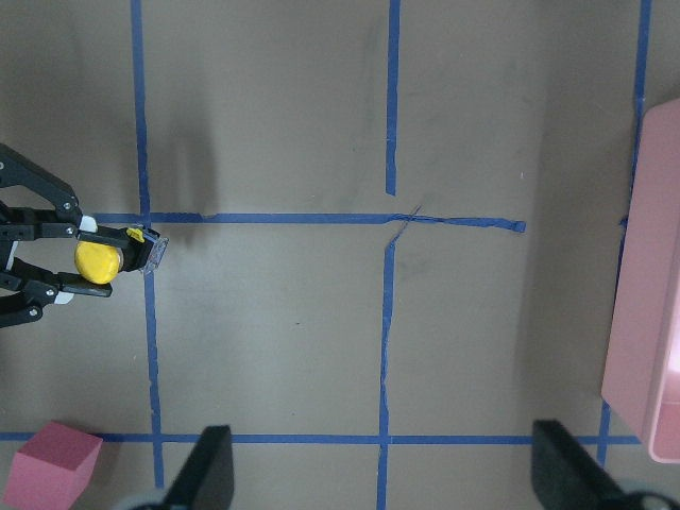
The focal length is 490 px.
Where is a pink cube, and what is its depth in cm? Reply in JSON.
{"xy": [53, 466], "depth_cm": 46.3}
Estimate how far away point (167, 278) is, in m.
0.495
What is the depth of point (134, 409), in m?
0.518
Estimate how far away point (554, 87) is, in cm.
46.4
